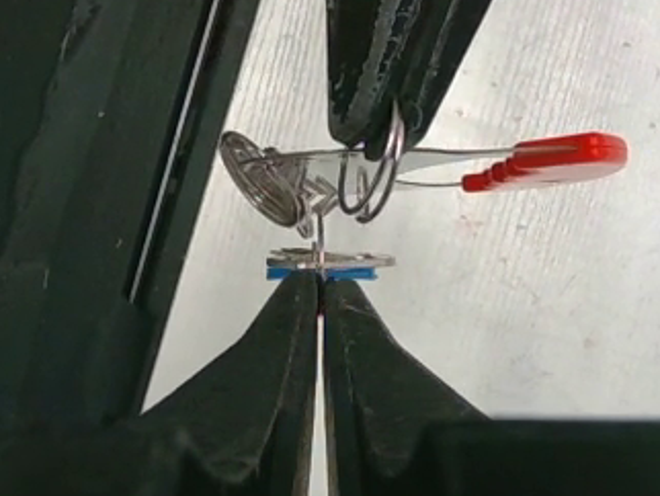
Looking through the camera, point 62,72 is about 39.7 centimeters away.
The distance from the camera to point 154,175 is 39.7 centimeters.
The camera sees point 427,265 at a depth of 38.3 centimeters.
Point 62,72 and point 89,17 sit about 3.1 centimeters from each other.
